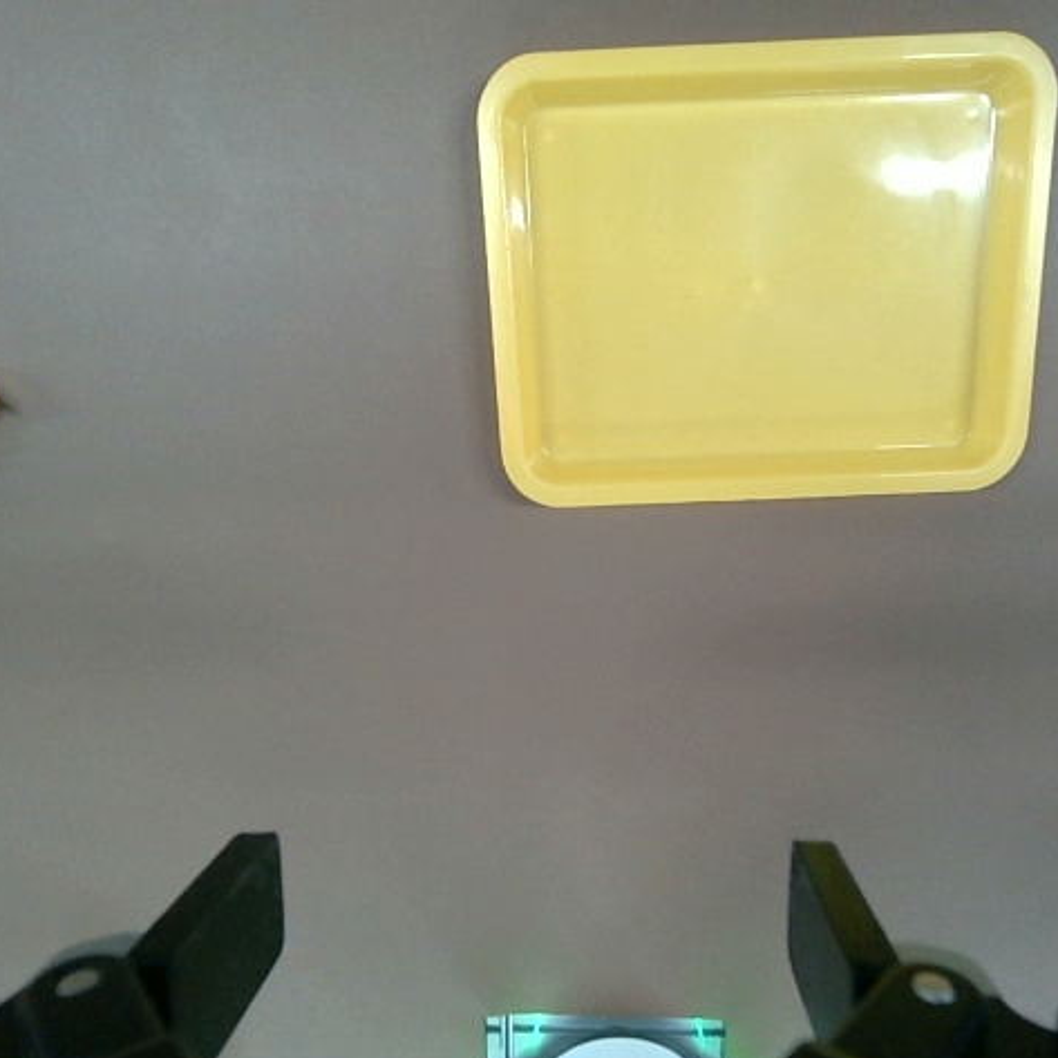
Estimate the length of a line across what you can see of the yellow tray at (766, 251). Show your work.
Real span: about 33.3 cm
Opposite edges: (491, 282), (1041, 259)
Span in the image = sqrt((1041 - 491)^2 + (282 - 259)^2) = 550 px
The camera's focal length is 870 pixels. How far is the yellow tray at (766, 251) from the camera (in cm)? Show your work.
Depth = focal length * real span / span in the image = 870 * 33.3 / 550 = 52.7 cm
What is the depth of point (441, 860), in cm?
66.0
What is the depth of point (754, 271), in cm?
54.5
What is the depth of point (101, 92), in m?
0.518
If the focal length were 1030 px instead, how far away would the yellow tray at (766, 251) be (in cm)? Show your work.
Depth = focal length * real span / span in the image = 1030 * 33.3 / 550 = 62.4 cm
